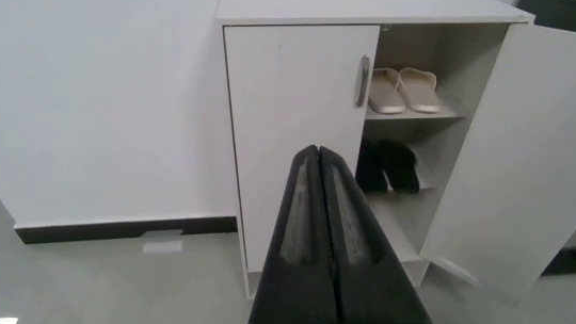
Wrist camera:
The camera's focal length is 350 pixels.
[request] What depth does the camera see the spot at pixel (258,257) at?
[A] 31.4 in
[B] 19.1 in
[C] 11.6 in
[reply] A
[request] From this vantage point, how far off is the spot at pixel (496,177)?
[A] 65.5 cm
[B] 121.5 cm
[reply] A
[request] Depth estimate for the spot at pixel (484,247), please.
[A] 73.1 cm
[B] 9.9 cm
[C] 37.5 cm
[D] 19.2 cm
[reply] A
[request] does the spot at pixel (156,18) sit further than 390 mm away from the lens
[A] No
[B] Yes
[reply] B
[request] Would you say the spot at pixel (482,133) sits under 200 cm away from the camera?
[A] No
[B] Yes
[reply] B
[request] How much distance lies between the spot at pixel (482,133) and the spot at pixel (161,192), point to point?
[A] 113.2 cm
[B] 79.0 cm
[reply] B
